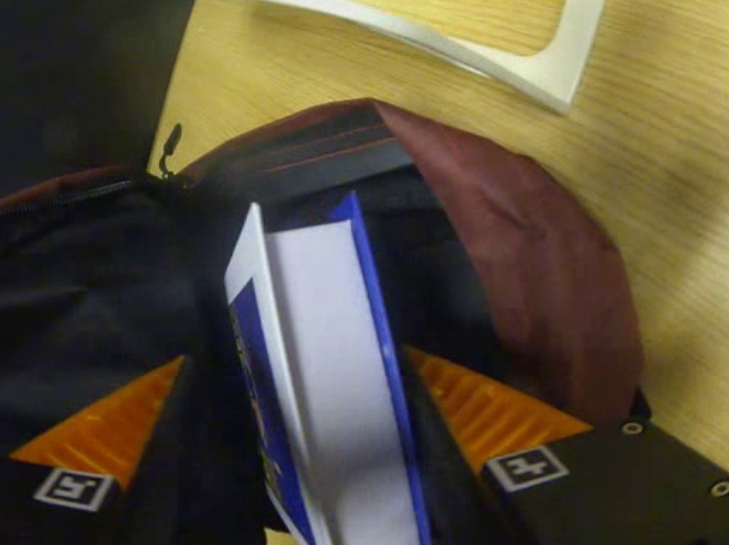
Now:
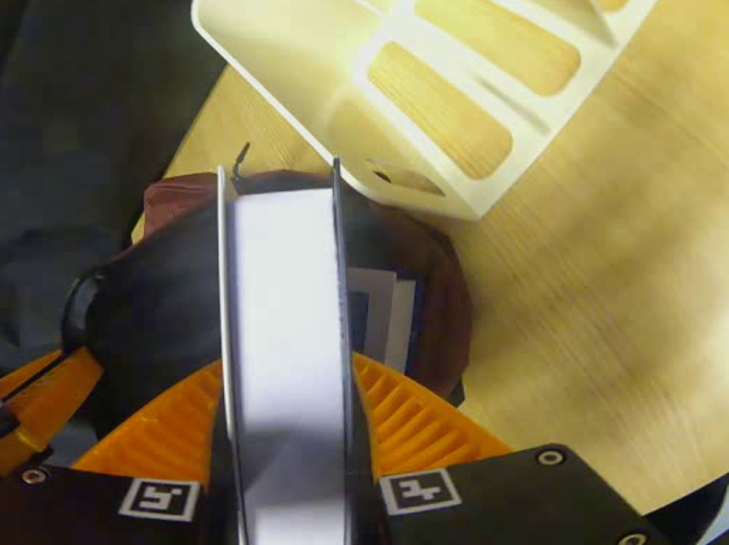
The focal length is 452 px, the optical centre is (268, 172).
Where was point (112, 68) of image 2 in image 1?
[22, 101]
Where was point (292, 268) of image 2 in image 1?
moved
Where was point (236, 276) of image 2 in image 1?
moved
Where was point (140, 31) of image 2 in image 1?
[57, 47]
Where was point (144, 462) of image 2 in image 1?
on the gripper
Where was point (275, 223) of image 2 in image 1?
moved
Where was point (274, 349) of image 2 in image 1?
moved
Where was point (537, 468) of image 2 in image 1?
on the gripper
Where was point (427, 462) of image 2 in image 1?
on the gripper
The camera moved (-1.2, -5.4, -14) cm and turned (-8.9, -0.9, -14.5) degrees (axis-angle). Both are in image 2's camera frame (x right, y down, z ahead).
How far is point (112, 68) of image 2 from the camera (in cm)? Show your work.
Same point in image 1: (22, 101)
Lens distortion: too large to triangulate
Estimated depth ≈ 52.9 cm
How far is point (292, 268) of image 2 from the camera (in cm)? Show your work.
Same point in image 1: it moved, so can't triangulate
Estimated depth ≈ 11.7 cm
